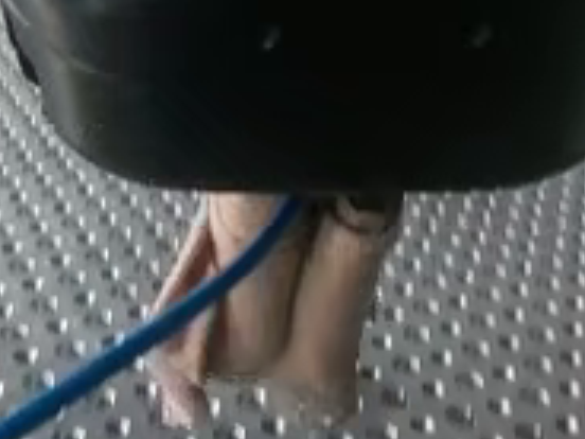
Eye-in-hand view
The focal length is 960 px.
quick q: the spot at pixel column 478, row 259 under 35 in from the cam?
Yep.

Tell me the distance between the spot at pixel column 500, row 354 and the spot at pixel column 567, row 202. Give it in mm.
~147 mm.

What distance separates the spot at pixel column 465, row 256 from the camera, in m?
~0.39 m.

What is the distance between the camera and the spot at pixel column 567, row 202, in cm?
~45 cm.

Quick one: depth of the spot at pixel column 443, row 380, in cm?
~31 cm.

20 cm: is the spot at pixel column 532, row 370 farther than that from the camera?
Yep.

